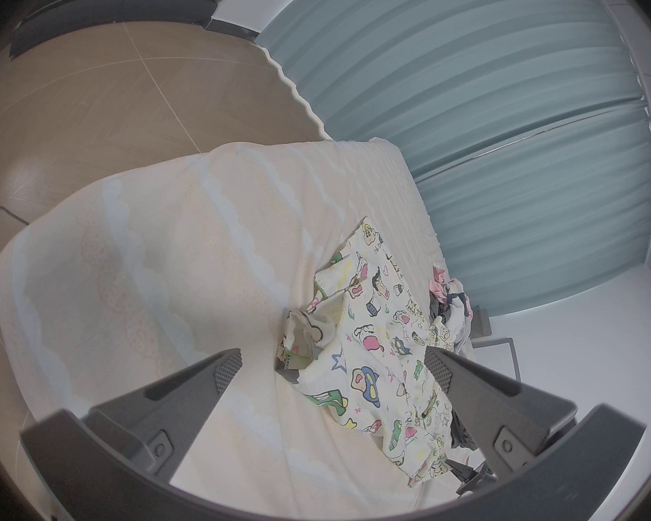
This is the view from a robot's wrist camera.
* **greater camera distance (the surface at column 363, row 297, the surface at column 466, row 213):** the surface at column 466, row 213
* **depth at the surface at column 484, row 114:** 79.2 centimeters
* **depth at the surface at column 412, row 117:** 101.0 centimeters
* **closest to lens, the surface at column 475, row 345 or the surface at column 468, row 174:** the surface at column 468, row 174
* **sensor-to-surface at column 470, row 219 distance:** 123.3 centimeters
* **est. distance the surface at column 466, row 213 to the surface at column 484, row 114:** 70.7 centimeters
